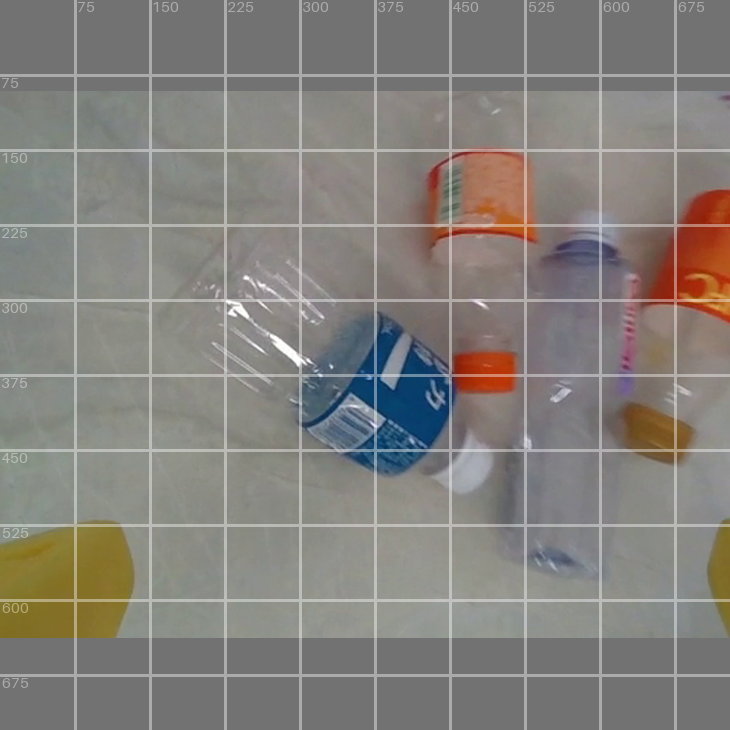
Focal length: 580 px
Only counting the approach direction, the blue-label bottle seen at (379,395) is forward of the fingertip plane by 5 inches.
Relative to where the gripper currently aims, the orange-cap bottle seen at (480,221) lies 1 inch right and 0 inches up.
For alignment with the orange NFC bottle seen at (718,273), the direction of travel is right.
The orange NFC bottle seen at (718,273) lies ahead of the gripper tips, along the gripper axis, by 8 inches.
